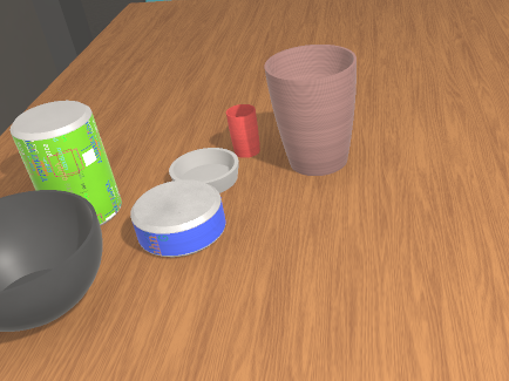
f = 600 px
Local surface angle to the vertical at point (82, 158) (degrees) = 0 degrees
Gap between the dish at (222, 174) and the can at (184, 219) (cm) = 1.3 centimeters
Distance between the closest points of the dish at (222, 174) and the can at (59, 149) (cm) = 5.5 centimeters
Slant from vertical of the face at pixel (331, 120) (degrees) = 6 degrees
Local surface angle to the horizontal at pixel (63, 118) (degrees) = 0 degrees
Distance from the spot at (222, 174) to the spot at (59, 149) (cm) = 17.6 centimeters
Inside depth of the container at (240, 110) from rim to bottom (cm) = 4.3 centimeters
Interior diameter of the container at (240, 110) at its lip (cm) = 3.0 centimeters
